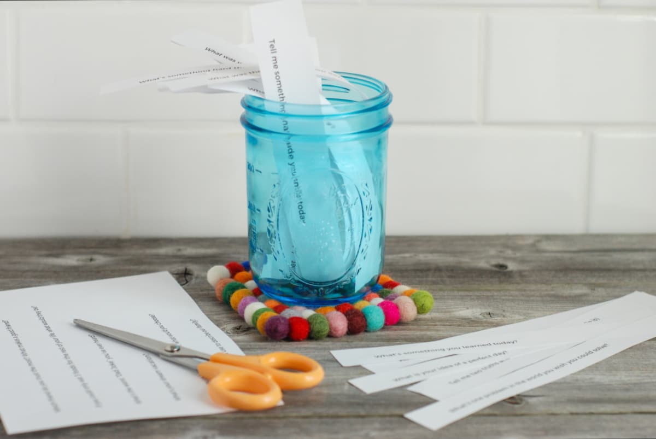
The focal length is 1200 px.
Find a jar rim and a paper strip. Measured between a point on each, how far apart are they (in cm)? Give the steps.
Jar rim: at (334, 106), depth ≈ 66.0 cm
Paper strip: at (496, 336), depth ≈ 67.2 cm
Offset across the image ≈ 15.7 cm
Depth offset = 67.2 - 66.0 = 1.2 cm
Total distance = √(offset across the image² + depth offset²) = √(15.7² + 1.2²) = 15.7 cm
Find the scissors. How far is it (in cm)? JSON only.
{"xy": [232, 370], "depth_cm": 59.7}
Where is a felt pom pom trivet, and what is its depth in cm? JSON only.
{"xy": [321, 317], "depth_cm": 66.6}
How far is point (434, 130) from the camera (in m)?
0.849
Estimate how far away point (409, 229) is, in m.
0.874
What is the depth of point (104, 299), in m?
0.716
